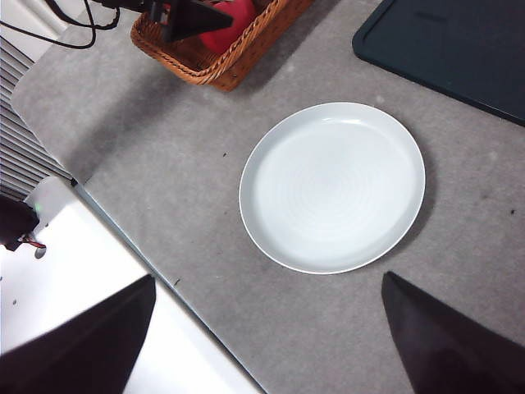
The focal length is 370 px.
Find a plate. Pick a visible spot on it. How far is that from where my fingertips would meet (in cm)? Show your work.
Where the fingertips would meet: at (271, 284), depth ≈ 12.3 cm
Plate: at (331, 188), depth ≈ 37.9 cm
Ahead = object depth − fingertip depth = 37.9 − 12.3 = 25.6 cm
Right of the fingertips ≈ 6.4 cm
Down from the fingertips ≈ -3.8 cm
Distance = √(ahead² + right² + down²) = √(25.6² + 6.4² + (-3.8)²) = 26.7 cm
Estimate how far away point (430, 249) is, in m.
0.326
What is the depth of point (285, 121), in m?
0.415
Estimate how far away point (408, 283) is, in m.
0.111
